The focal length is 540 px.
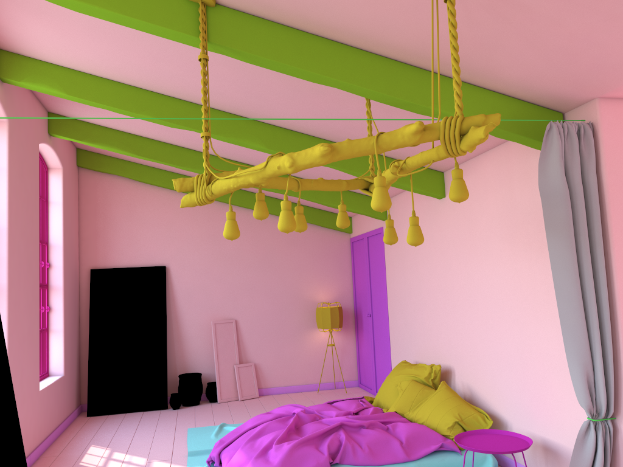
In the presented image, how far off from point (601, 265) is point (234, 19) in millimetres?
2936

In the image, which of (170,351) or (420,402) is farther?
(170,351)

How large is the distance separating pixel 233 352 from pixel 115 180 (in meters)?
3.40

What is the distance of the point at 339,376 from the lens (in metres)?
9.24

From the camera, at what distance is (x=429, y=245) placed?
252 inches

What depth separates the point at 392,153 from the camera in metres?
5.71

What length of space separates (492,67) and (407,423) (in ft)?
10.7

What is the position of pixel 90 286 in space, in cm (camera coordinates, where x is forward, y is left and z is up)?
(843, 344, -73)

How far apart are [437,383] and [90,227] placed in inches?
232

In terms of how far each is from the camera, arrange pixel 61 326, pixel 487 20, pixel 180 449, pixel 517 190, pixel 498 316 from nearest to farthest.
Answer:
pixel 487 20
pixel 517 190
pixel 498 316
pixel 180 449
pixel 61 326

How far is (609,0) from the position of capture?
274 cm

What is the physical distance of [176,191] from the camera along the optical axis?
896 cm

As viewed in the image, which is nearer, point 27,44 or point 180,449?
point 27,44

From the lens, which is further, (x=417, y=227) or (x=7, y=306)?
(x=7, y=306)

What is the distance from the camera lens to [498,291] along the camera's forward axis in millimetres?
4969

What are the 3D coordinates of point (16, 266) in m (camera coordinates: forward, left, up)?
(5.48, 3.00, -0.27)

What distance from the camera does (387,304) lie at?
7808mm

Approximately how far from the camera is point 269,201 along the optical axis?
9.14m

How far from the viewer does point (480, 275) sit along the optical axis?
207 inches

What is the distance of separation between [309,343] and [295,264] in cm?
136

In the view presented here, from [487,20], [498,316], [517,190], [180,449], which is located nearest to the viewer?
[487,20]

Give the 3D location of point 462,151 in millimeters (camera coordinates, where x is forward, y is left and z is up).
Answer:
(2656, -741, 433)

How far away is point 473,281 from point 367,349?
3.74 m
